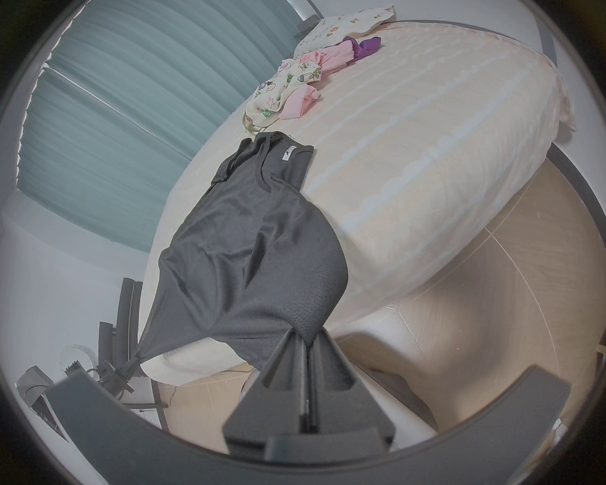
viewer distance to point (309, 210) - 175 mm
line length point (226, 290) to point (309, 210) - 169 mm
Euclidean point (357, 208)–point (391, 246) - 50 mm
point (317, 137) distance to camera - 244 mm
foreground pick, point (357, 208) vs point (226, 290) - Point (357, 208)
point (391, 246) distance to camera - 147 mm
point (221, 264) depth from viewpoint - 249 mm
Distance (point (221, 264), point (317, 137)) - 263 mm
